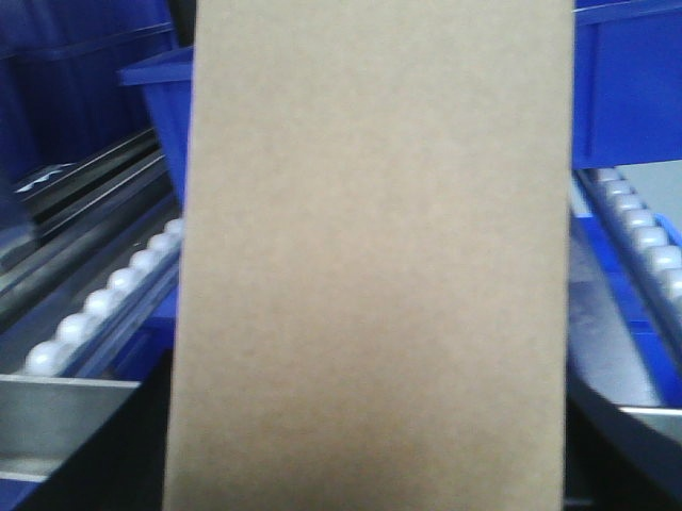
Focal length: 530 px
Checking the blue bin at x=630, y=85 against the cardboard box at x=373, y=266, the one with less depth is the cardboard box.
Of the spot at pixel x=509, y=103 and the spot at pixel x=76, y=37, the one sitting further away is the spot at pixel x=76, y=37.
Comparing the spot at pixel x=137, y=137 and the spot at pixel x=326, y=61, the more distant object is the spot at pixel x=137, y=137.
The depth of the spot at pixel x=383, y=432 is 8cm.
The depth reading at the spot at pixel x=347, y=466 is 8cm.
